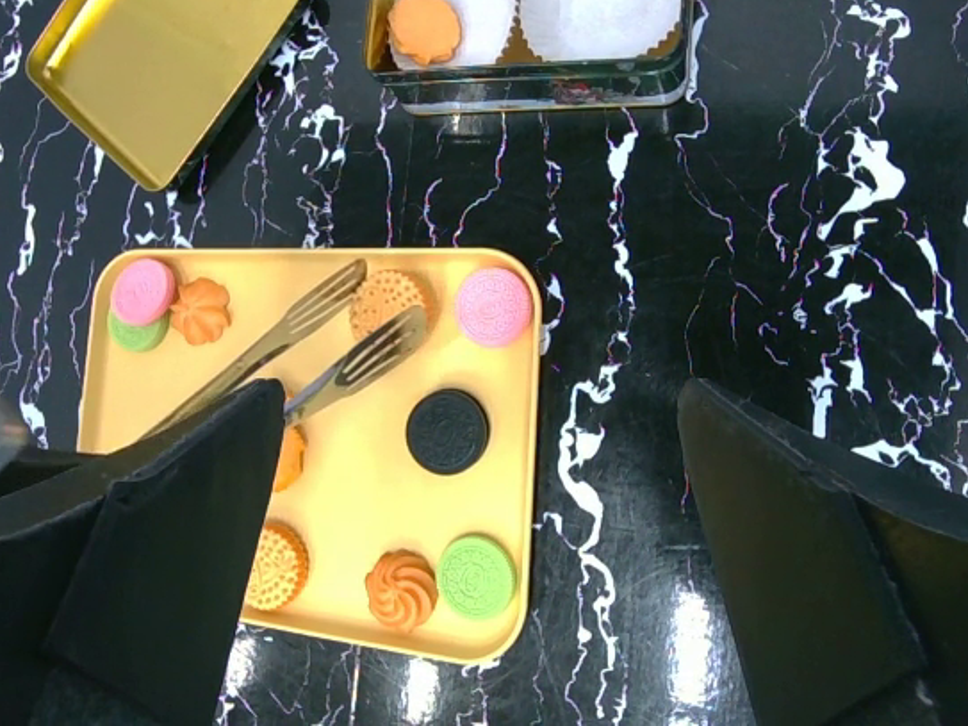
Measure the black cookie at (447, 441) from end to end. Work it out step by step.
Physical span ~ 4.5 cm
Opposite edges: (447, 389), (447, 473)
Span in the image = 473 - 389 = 84 px
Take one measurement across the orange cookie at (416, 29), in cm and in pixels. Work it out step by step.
Physical span ~ 4.0 cm
Opposite edges: (393, 36), (459, 19)
Span in the image = sqrt((459 - 393)**2 + (36 - 19)**2) = 68 px
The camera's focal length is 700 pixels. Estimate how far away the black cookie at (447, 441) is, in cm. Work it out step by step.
Distance from the camera = focal length * physical span / span in the image = 700 * 4.5 / 84 = 37.5 cm
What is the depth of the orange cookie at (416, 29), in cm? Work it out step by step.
Distance from the camera = focal length * physical span / span in the image = 700 * 4.0 / 68 = 41.2 cm
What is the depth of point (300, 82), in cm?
45.1
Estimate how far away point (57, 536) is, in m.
0.073
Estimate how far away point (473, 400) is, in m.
0.379
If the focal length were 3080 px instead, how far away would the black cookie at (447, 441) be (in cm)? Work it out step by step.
Distance from the camera = focal length * physical span / span in the image = 3080 * 4.5 / 84 = 165.0 cm
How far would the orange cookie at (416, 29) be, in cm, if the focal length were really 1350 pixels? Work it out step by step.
Distance from the camera = focal length * physical span / span in the image = 1350 * 4.0 / 68 = 79.4 cm
